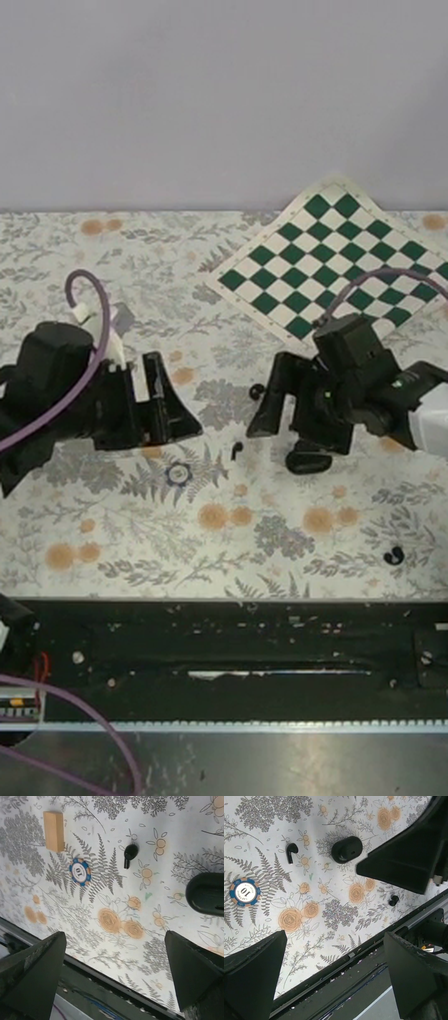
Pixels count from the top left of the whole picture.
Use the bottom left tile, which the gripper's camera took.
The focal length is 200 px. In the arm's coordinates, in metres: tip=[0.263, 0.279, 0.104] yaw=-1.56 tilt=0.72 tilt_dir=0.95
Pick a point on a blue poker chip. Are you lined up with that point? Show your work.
Blue poker chip: at (80, 872)
Going straight down, the gripper lands at: (169, 892)
Offset right in the image ≈ -0.131 m
Offset up in the image ≈ 0.001 m
Image right, in the arm's axes = (cos(yaw), sin(yaw)) = (cos(-1.56), sin(-1.56)) = (0.011, -1.000)
Image up, in the arm's axes = (-sin(yaw), cos(yaw)) = (1.000, 0.011)
Move = offset right × image right + offset up × image up = -0.131 × (0.011, -1.000) + 0.001 × (1.000, 0.011) = (0.000, 0.131) m
Target = tip + move = (0.263, 0.279) + (0.000, 0.131) = (0.263, 0.410) m
Length of the move = √(0.000² + 0.131²) = 0.131 m
Lined up (within 0.02 m)? 0.131 ≥ 0.02, so no
